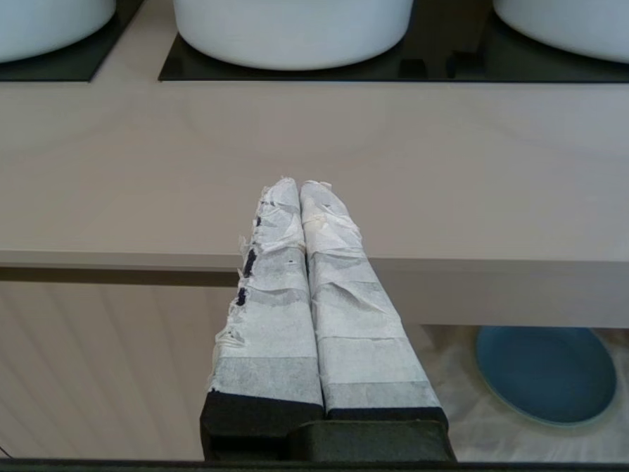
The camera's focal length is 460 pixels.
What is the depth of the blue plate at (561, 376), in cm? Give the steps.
Physical size ≈ 18.2 cm
Edges: (483, 375), (616, 377)
Apparent size = √((616 - 483)² + (377 - 375)²) = 133 px
Distance = focal length · physical size / apparent size = 460 · 18.2 / 133 = 62.9 cm
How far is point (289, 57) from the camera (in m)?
0.494
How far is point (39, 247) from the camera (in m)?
0.314
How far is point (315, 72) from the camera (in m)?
0.511
